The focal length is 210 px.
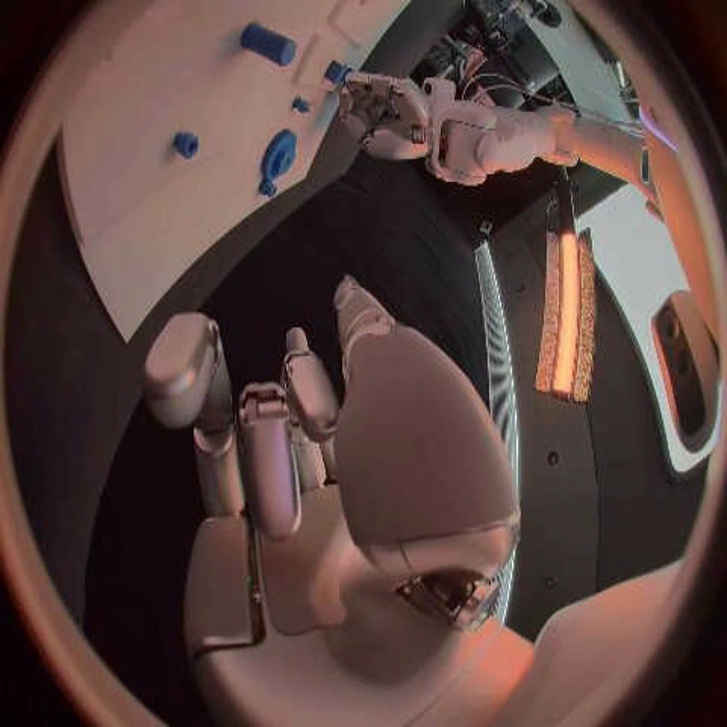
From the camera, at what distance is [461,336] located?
1593 millimetres

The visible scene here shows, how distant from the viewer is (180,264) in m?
0.166

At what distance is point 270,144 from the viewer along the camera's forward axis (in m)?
0.185

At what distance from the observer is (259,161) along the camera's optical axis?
19.0cm

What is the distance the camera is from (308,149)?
0.284m

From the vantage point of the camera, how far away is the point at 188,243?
0.160 m

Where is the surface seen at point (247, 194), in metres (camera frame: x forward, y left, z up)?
(0.216, 0.149, 0.183)

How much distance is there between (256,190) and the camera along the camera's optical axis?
0.229m

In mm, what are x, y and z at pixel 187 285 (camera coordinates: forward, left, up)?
(214, 235, 85)

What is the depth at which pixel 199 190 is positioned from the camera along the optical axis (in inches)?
5.07

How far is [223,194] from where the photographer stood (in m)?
0.170
